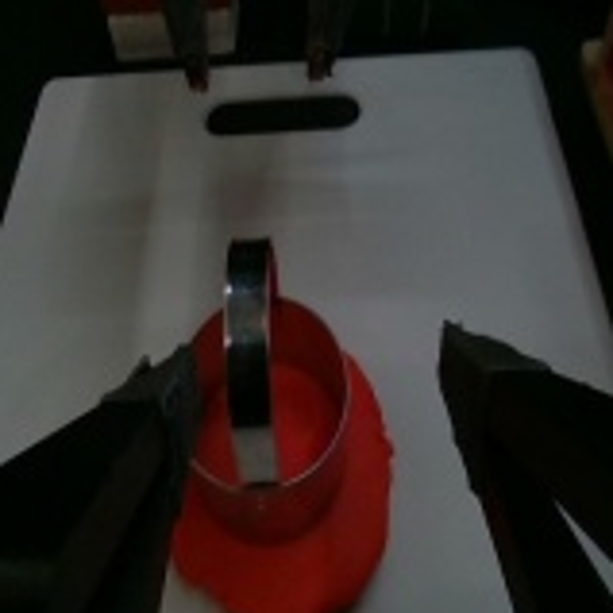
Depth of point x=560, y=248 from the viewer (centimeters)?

Point x=560, y=248 sits about 26.8cm away.

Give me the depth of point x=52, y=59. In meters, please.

That's 0.353m.

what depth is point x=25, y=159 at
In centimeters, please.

That's 30.8cm.

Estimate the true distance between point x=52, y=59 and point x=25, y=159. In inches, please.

It comes to 2.8in.

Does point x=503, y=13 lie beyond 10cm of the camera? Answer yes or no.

yes

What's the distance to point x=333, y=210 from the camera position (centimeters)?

It's roughly 28.4cm from the lens.

